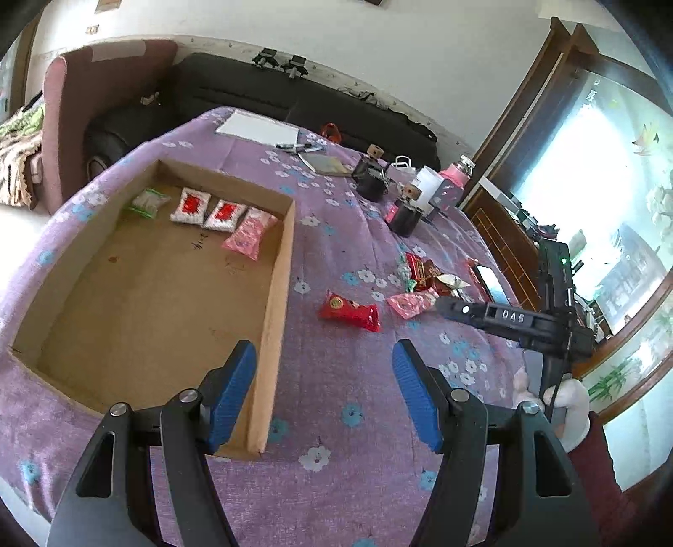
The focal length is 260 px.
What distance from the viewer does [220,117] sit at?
1.587 feet

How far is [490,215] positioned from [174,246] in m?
1.59

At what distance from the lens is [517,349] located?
1.237 feet

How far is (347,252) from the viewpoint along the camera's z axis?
0.33 m

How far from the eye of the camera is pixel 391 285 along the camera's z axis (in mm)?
330

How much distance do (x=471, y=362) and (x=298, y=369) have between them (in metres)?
0.24

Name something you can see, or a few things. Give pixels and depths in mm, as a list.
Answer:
- pink packet (409, 303): 315 mm
- pink bottle (456, 174): 587 mm
- red snack packet (349, 313): 254 mm
- cardboard box (275, 295): 226 mm
- black sofa (294, 96): 1194 mm
- purple flowered tablecloth (336, 421): 180 mm

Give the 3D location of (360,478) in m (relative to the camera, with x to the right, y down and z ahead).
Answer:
(0.027, 0.155, 0.151)

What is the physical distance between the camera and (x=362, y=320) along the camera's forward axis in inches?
10.06

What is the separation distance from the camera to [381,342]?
0.26m

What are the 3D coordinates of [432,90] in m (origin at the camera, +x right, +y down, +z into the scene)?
(0.731, -1.255, 1.312)

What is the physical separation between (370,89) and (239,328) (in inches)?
68.32

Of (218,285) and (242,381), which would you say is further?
(218,285)

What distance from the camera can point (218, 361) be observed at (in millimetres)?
178

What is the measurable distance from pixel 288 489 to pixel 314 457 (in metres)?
0.03

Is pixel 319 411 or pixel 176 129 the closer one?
pixel 319 411

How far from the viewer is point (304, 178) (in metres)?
0.43

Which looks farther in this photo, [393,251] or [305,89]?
[305,89]
